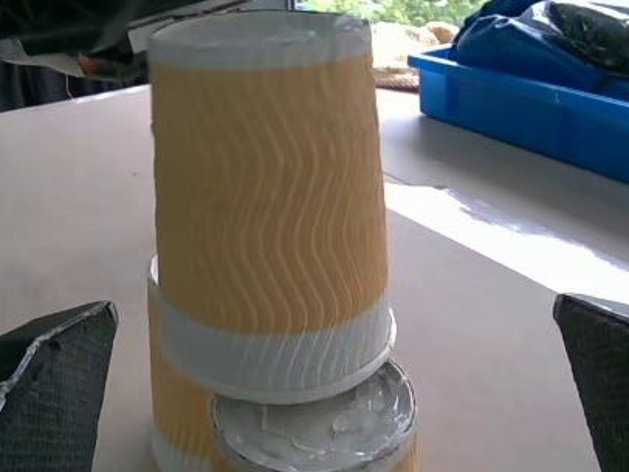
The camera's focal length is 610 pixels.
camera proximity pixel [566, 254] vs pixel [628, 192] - pixel [566, 254]
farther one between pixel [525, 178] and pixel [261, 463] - pixel [525, 178]
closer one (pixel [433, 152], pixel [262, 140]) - pixel [262, 140]
